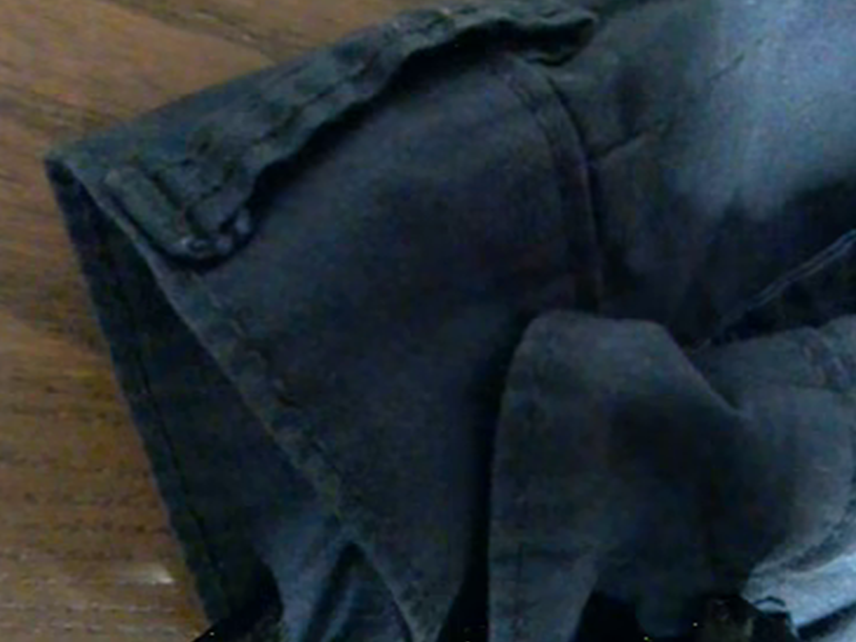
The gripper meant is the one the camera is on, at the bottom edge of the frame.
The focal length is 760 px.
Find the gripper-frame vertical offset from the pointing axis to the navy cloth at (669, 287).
3.5 centimetres up

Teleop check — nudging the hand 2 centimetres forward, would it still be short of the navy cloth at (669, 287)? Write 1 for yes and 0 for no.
1

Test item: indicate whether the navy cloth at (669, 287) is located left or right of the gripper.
right

